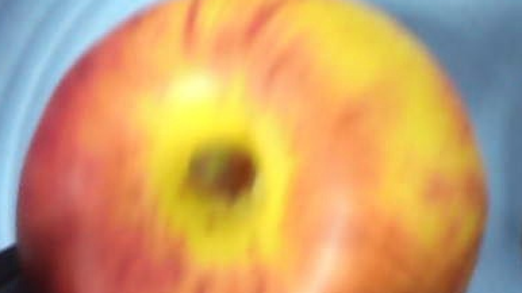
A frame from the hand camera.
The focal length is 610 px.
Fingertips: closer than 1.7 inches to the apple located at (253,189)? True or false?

false

